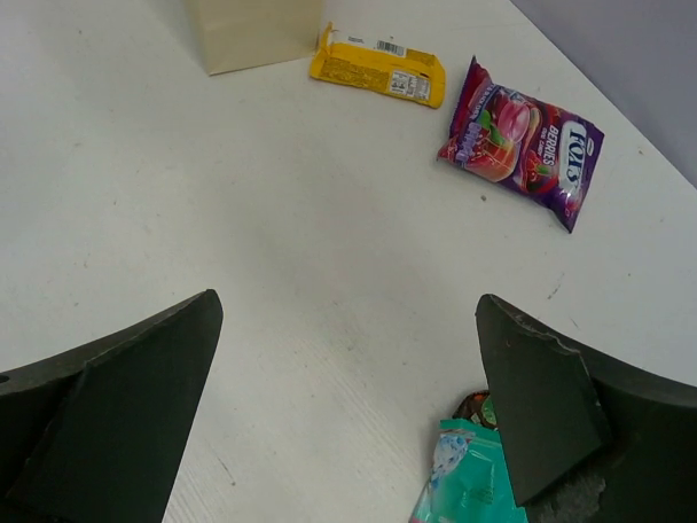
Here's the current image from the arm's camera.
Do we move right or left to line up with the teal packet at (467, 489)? right
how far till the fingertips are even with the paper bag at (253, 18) 0.324 meters
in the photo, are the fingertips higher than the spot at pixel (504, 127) no
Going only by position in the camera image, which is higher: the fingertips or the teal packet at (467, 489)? the fingertips
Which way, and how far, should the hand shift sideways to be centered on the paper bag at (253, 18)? 0.095 meters to the left
